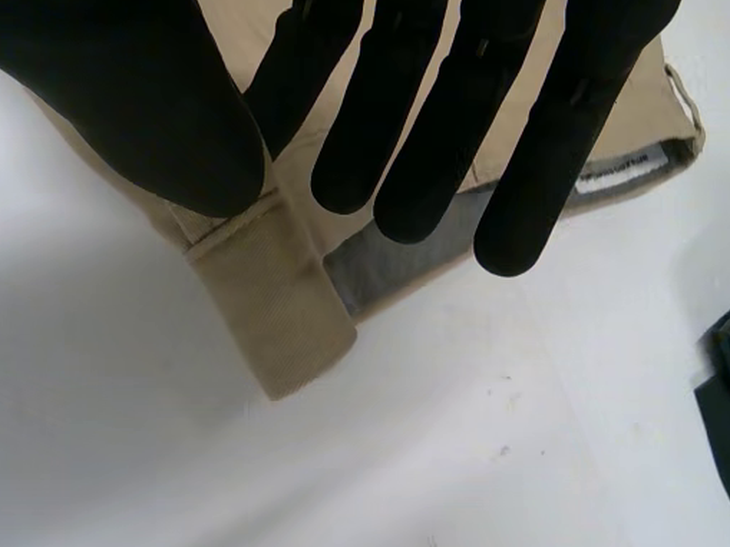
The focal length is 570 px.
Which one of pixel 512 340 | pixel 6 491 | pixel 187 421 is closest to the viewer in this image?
pixel 6 491

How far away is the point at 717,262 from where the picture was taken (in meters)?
0.400

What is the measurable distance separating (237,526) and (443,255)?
145mm

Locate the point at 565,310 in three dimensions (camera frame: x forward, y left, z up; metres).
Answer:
(0.310, -0.108, -0.020)

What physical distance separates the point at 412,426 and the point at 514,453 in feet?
0.191

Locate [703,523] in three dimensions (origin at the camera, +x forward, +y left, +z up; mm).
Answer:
(324, -187, -139)

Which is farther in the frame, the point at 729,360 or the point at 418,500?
the point at 729,360

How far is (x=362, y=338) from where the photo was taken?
0.241m

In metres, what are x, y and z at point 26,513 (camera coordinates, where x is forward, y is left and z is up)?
(0.167, 0.103, -0.073)

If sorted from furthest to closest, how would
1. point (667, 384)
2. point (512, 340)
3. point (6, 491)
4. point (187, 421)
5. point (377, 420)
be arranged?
point (667, 384)
point (512, 340)
point (377, 420)
point (187, 421)
point (6, 491)

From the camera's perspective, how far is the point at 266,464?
20.8cm

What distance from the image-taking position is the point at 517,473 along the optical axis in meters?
0.267

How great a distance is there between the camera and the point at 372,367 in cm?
24.1

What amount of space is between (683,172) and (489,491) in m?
0.282

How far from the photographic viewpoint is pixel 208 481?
0.644 feet

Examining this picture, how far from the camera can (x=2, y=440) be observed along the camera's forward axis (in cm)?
16.8

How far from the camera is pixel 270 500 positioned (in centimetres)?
20.6

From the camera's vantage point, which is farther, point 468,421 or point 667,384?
point 667,384

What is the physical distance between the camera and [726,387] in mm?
350

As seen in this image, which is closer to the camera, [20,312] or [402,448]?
[20,312]

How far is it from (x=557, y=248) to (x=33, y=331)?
25.9cm
